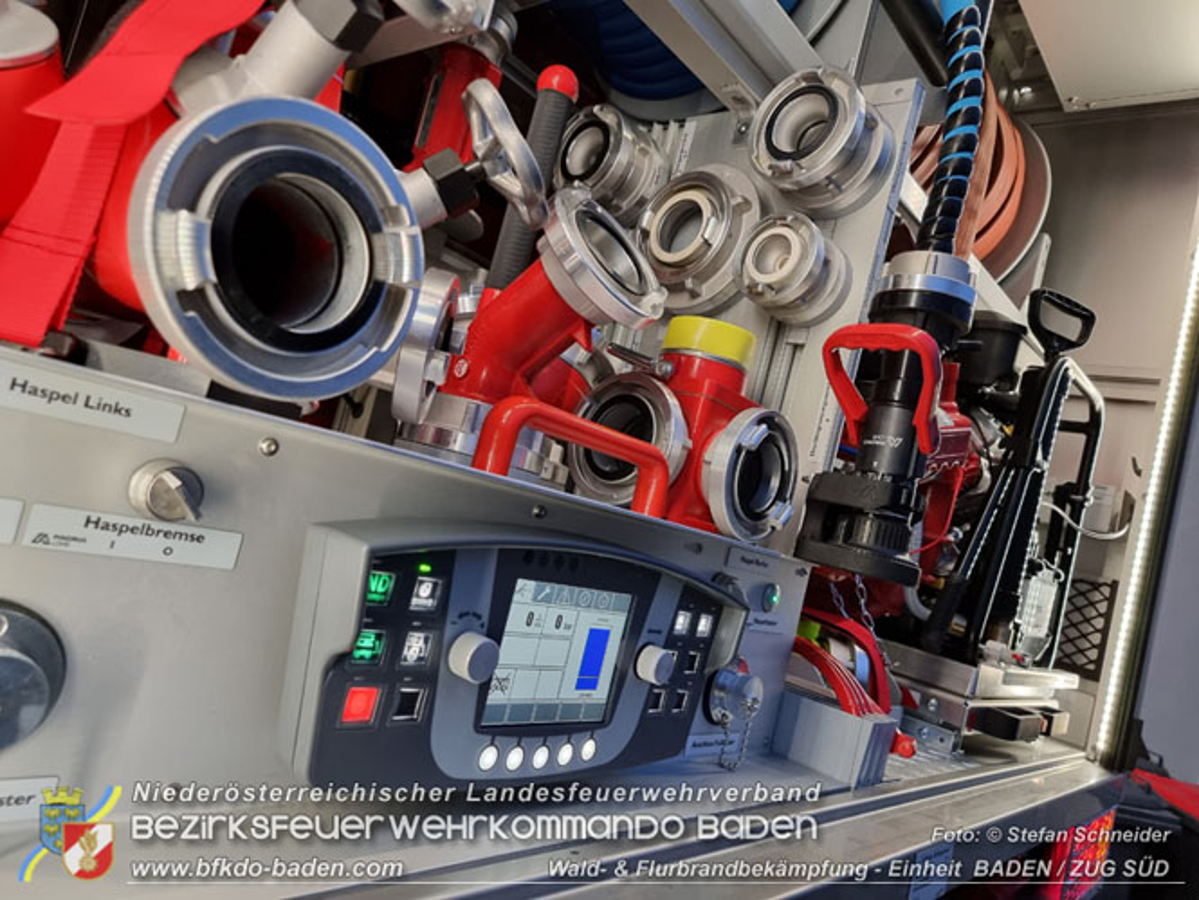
which one closer to camera, the black rubber grip or the label plate located at (128,538)?
(A) the label plate
(B) the black rubber grip
A
Which one is closer to the lens, the red metal pipe fitting located at (556,302) or pixel (570,615), in this image?
(A) pixel (570,615)
(B) the red metal pipe fitting located at (556,302)
A
Find which of pixel (489,413) and pixel (494,715) lies farther from the camera.
(A) pixel (494,715)
(B) pixel (489,413)
B
How far off is pixel (164,6) from whoever took this picture?
(A) 1169 mm
(B) 4995 mm
(C) 565 mm
(D) 2416 mm
C
Please give distance of the red metal pipe fitting located at (556,302) from the label plate located at (128,538).
(A) 383 mm
(B) 829 mm
(C) 1792 mm
A
